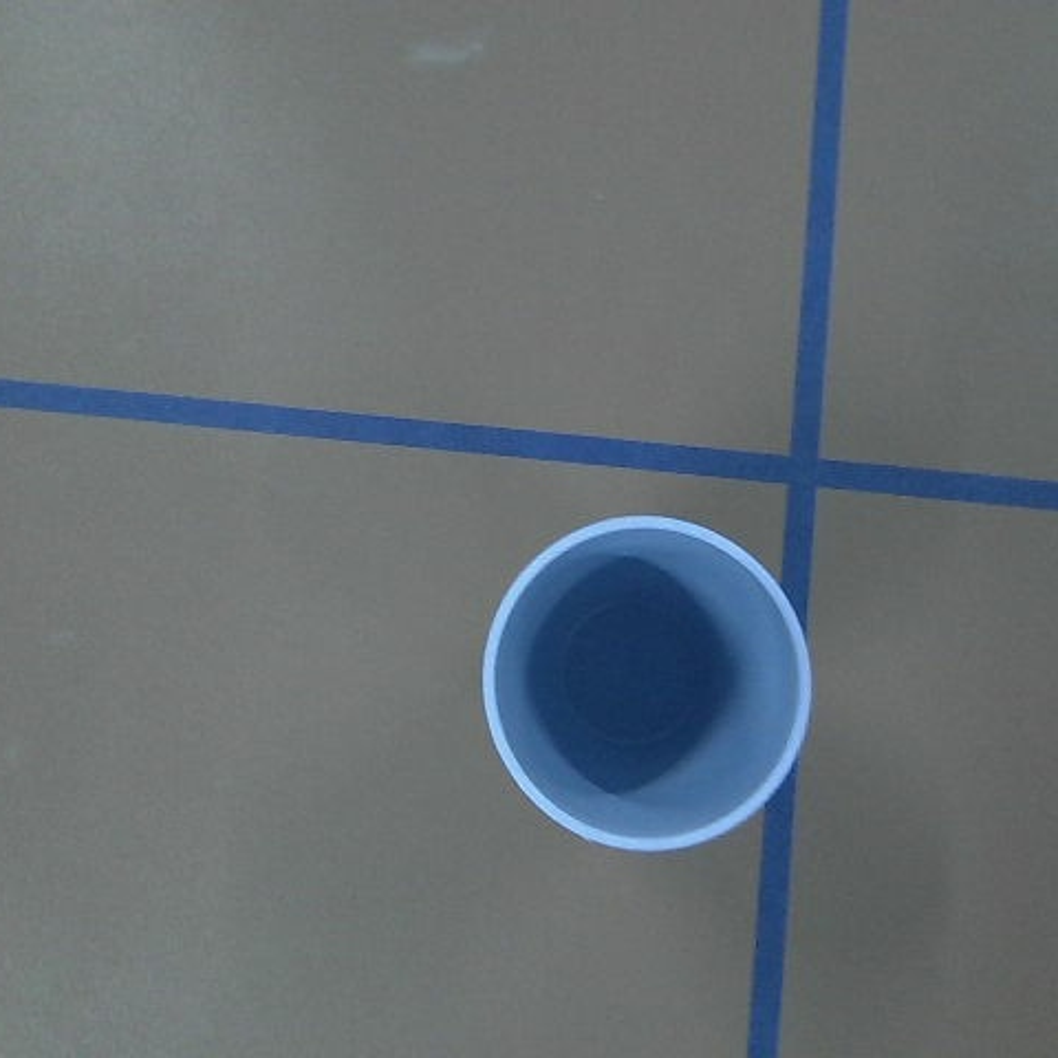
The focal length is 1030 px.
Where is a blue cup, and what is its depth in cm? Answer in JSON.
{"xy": [646, 666], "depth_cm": 35.0}
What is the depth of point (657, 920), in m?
0.344
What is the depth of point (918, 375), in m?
0.361
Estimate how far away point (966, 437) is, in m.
0.358
